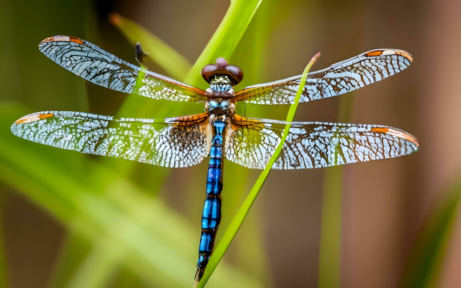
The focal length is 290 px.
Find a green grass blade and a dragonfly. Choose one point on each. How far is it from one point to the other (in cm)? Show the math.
Green grass blade: at (255, 189), depth ≈ 3.7 cm
Dragonfly: at (215, 121), depth ≈ 5.1 cm
Difference across the image ≈ 1.1 cm
Depth difference = 5.1 - 3.7 = 1.4 cm
Straight-line distance = √(difference across the image² + depth difference²) = √(1.1² + 1.4²) = 1.8 cm
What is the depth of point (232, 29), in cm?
5.0
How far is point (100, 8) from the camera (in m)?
0.071
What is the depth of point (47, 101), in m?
0.068
